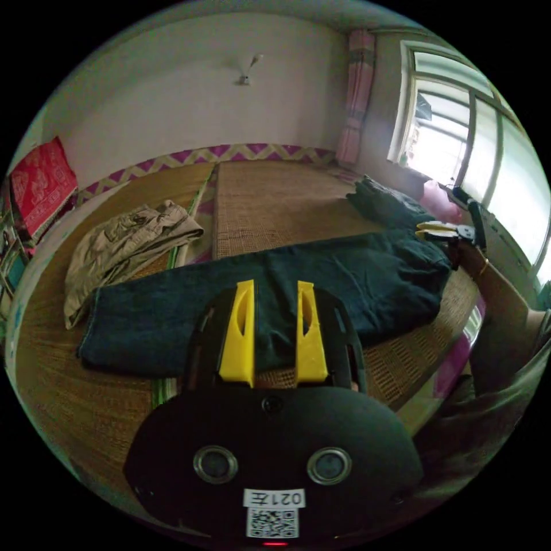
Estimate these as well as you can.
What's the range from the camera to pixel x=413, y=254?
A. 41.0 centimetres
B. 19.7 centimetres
A. 41.0 centimetres
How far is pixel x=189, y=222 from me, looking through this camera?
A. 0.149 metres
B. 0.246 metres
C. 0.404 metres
C. 0.404 metres
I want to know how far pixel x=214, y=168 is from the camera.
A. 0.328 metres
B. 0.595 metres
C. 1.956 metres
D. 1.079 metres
D. 1.079 metres
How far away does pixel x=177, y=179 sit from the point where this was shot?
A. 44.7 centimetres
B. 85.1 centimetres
B. 85.1 centimetres
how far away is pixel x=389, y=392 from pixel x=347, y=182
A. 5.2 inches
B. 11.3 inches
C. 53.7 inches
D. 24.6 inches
C. 53.7 inches
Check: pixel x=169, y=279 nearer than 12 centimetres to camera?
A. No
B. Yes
A. No
